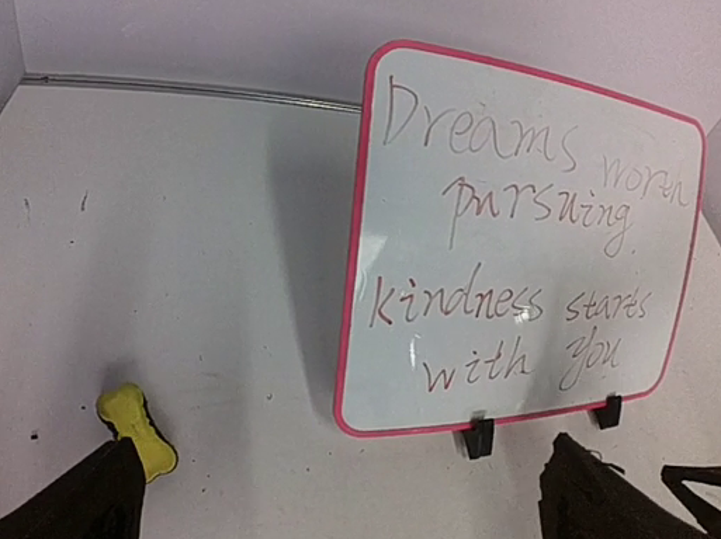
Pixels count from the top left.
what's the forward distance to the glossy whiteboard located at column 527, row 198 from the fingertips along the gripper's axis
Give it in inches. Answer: 9.8
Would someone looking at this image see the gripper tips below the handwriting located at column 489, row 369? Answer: yes
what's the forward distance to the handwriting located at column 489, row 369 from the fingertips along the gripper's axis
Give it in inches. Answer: 8.1
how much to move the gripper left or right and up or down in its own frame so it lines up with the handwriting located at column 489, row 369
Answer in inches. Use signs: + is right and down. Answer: [4.4, 6.4]
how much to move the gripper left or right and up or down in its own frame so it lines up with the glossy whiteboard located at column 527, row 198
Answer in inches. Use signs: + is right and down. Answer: [5.2, 1.4]
